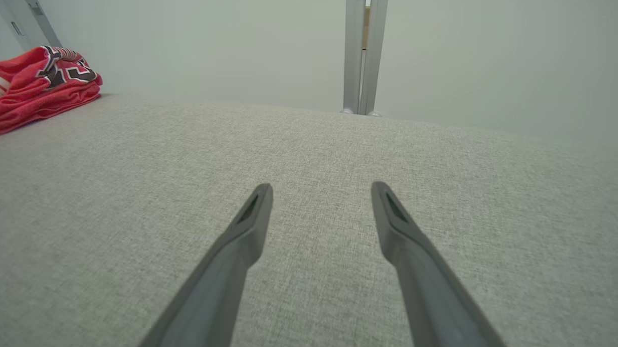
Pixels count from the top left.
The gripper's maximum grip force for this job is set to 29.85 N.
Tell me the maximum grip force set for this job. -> The maximum grip force is set to 29.85 N.
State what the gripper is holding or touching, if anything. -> Nothing; it's empty.
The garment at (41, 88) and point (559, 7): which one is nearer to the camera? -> The garment at (41, 88).
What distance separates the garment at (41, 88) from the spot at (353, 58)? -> Roughly 52.5 cm.
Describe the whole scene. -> Two dark gripper fingers are held apart over a wide, plain light-grey surface. A bundle of red fabric with black and white markings lies at the far left, and a pale wall or panel with a vertical metal strip stands behind the surface.
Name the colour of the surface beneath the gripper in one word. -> Grey
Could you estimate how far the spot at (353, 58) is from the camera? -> Roughly 53.2 cm.
